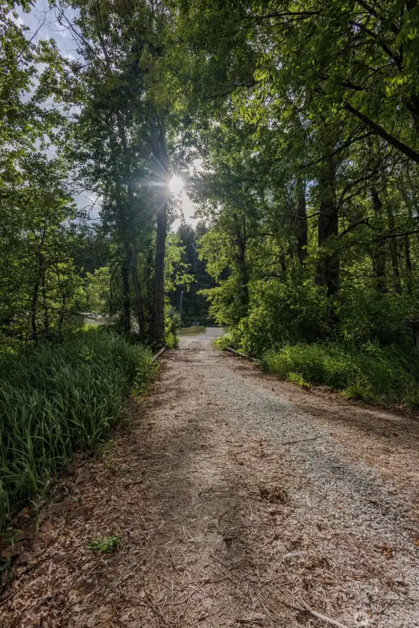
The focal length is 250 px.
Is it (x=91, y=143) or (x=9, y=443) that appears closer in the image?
(x=9, y=443)

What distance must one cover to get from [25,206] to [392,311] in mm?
7254

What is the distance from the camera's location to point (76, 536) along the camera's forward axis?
5.78 ft

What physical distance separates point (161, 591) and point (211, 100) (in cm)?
723

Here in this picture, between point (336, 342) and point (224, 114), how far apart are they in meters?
6.17

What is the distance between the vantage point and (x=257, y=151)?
5.89 m

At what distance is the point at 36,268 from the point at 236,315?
9.09 m

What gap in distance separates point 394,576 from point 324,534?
1.24 feet

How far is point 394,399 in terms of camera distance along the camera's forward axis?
4.18 meters

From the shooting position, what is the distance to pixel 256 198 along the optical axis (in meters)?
7.47

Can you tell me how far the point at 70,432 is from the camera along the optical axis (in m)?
2.88

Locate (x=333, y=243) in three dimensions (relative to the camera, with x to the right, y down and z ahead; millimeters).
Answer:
(2955, -1669, 5923)

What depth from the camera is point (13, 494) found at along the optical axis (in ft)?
6.67

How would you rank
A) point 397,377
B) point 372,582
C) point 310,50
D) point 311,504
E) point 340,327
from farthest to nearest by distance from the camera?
point 340,327 > point 397,377 > point 310,50 > point 311,504 > point 372,582

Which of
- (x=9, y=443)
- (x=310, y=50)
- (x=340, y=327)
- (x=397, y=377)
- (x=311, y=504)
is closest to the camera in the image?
(x=311, y=504)

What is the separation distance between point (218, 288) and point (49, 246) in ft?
33.9

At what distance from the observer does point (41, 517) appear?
1930 mm

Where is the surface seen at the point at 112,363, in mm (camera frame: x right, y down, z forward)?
(-1848, 944, 4820)

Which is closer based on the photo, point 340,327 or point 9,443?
point 9,443

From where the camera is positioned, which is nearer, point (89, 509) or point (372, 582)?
point (372, 582)

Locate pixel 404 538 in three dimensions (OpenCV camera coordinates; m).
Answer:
(1.25, 1.44, 1.62)

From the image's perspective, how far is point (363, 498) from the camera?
1.98 metres

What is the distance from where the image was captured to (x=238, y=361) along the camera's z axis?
29.9 feet
